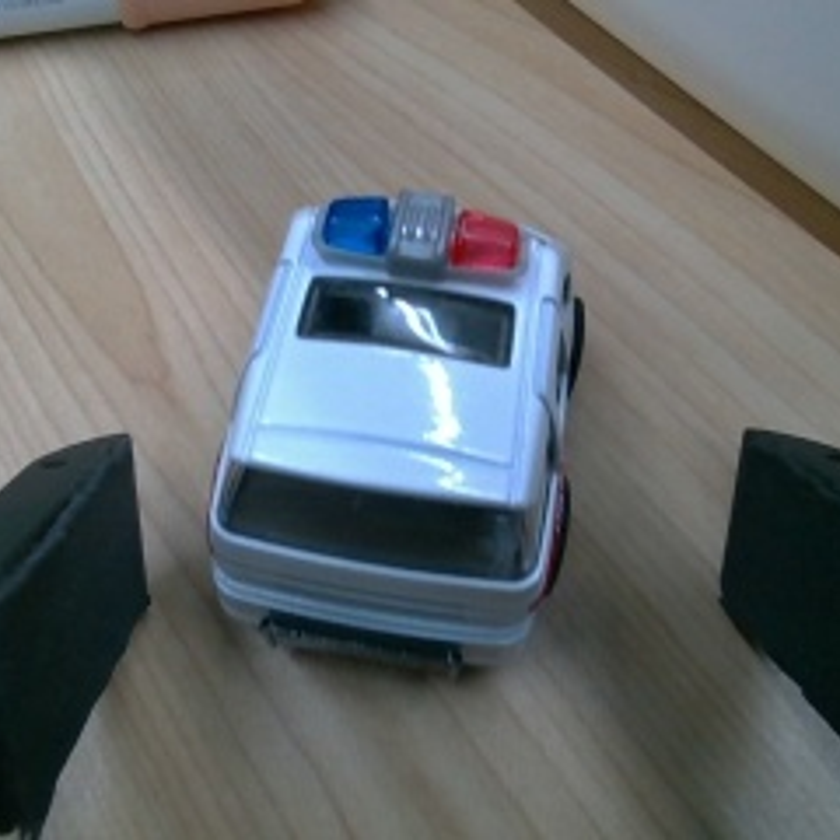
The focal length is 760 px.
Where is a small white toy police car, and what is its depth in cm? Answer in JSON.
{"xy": [400, 432], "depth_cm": 7.5}
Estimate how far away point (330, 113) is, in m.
0.15
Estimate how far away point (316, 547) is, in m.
0.08
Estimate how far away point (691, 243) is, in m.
0.13
